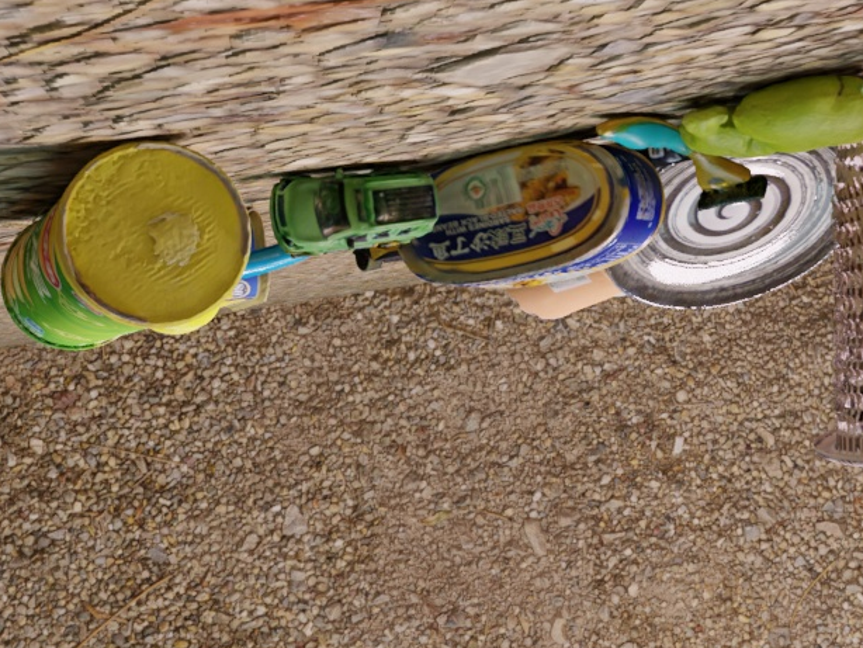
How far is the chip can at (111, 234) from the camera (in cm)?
57.5
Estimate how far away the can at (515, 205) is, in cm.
70.8
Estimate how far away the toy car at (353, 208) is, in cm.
67.0
